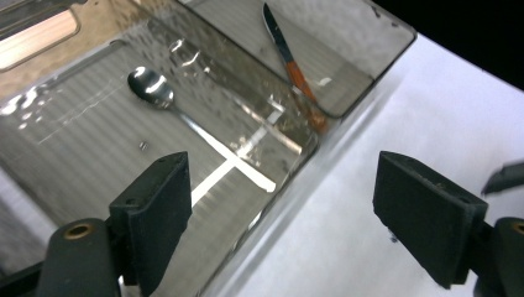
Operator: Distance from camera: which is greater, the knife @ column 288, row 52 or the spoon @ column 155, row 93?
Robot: My answer is the knife.
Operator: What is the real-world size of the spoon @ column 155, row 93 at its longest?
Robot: About 0.050 m.
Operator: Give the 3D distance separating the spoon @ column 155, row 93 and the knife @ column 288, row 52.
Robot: Somewhere around 0.165 m.
